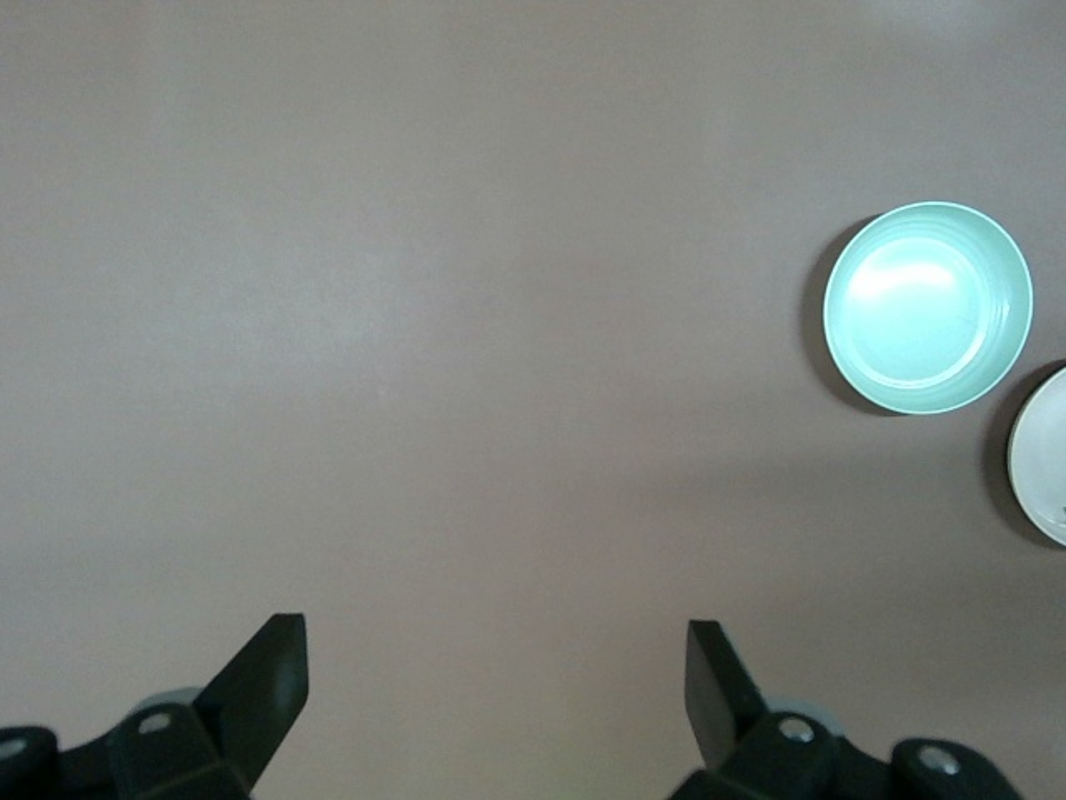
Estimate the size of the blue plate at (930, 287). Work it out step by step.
Physical span ~ 19.8 cm
Edges: (928, 202), (928, 412)
Apparent span = 412 - 202 = 210 px
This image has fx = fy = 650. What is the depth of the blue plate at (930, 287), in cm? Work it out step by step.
Distance from the camera = focal length * physical span / apparent span = 650 * 19.8 / 210 = 61.3 cm
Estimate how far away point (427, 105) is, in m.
0.607
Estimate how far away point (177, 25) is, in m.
0.598
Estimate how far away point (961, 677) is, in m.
0.669
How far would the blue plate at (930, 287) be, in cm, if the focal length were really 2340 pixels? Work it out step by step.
Distance from the camera = focal length * physical span / apparent span = 2340 * 19.8 / 210 = 220.6 cm
